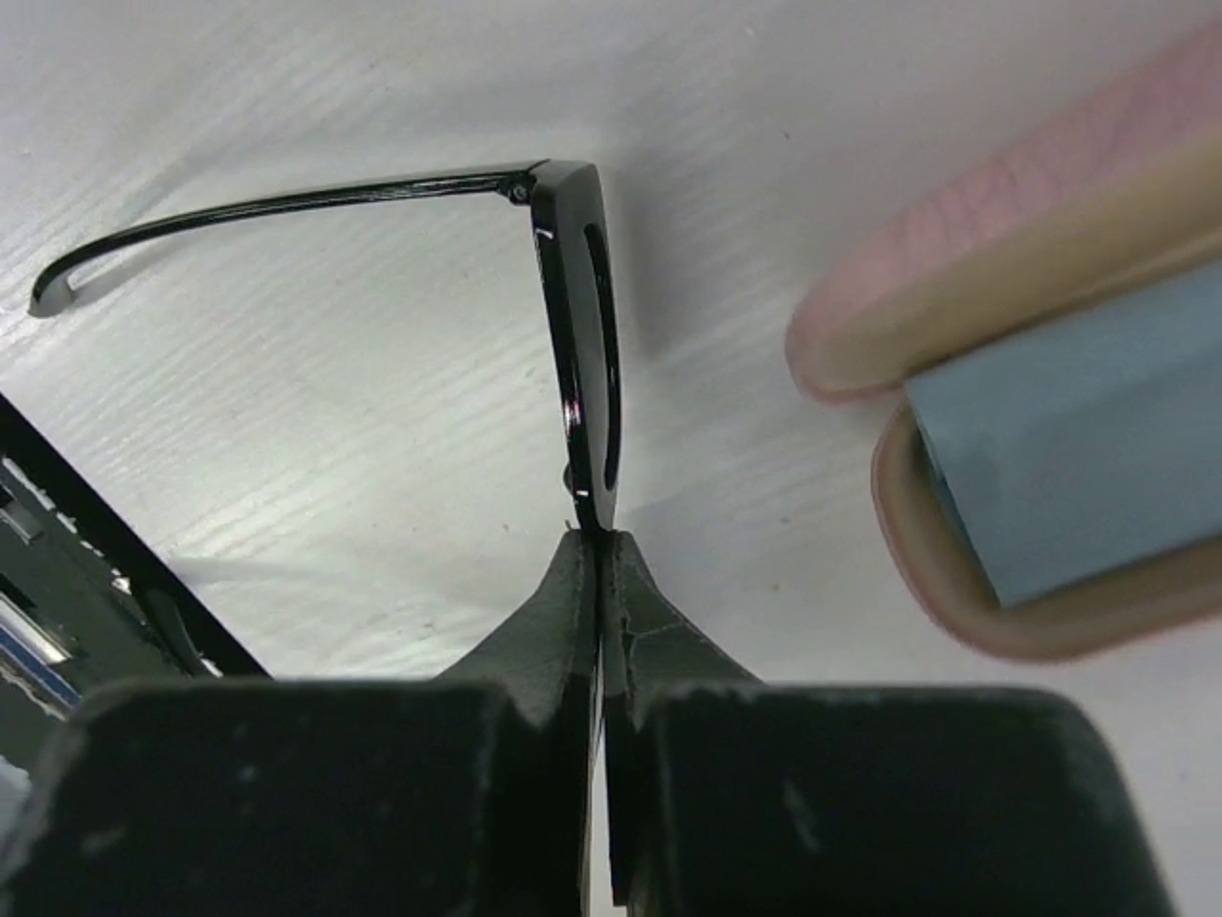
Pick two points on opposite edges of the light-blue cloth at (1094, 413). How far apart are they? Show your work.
Physical size: about 4.7 cm
Edges: (1060, 320), (1146, 557)
Size in pixels = sqrt((1146 - 1060)^2 + (557 - 320)^2) = 252 px
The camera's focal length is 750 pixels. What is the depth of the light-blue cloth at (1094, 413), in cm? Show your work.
Depth = focal length * physical size / size in pixels = 750 * 4.7 / 252 = 14.0 cm
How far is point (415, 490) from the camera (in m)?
0.196
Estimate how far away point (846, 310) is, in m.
0.109
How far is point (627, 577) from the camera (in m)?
0.115
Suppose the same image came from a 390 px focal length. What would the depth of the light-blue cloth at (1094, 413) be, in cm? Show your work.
Depth = focal length * physical size / size in pixels = 390 * 4.7 / 252 = 7.3 cm
